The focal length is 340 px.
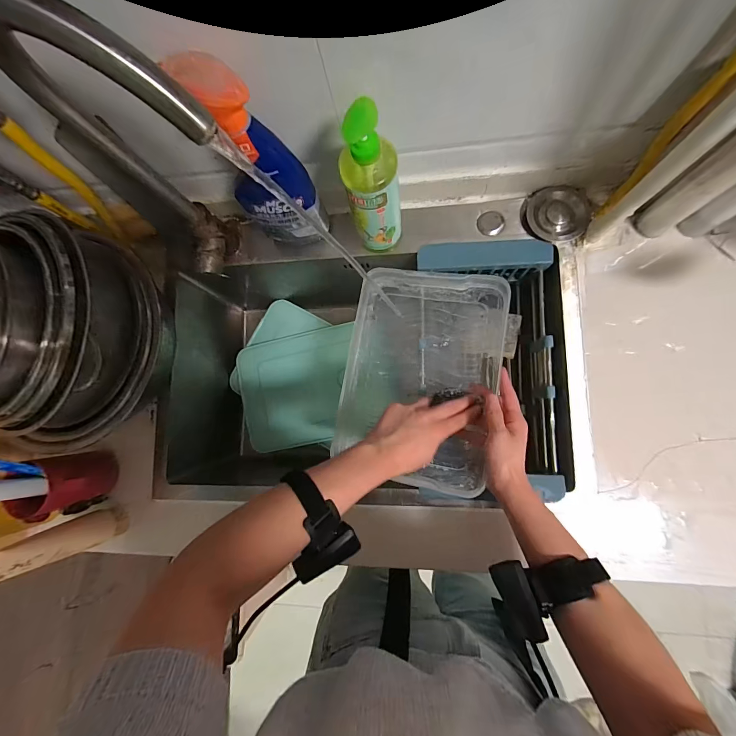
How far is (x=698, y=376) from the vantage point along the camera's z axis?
0.549 meters

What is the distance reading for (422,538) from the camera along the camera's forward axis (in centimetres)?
46.0

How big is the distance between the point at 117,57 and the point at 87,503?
547 mm

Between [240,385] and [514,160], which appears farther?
[240,385]

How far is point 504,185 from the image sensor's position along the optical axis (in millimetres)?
492

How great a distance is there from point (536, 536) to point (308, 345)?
0.502 metres

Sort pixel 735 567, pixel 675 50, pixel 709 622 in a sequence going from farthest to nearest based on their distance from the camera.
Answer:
1. pixel 709 622
2. pixel 735 567
3. pixel 675 50

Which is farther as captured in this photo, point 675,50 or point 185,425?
point 185,425

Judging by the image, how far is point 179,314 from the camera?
572mm

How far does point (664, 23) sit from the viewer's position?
0.284 metres

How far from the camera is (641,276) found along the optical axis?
0.552m

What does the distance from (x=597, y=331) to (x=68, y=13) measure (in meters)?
0.752

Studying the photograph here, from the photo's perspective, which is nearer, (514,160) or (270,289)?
(514,160)

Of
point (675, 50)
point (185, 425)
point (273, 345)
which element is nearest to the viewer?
point (675, 50)

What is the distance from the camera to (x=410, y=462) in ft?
1.323

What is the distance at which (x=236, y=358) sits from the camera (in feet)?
2.331

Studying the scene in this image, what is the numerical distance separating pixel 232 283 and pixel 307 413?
12.74 inches

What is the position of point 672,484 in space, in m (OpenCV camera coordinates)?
(0.400, 0.153, 0.446)

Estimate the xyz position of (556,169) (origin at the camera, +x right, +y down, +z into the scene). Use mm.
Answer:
(256, -269, 461)

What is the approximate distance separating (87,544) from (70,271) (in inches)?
14.44

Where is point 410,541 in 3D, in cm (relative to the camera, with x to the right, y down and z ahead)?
(5.8, 23.7, 46.2)

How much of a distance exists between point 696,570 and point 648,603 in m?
1.063

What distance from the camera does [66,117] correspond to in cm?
29.8
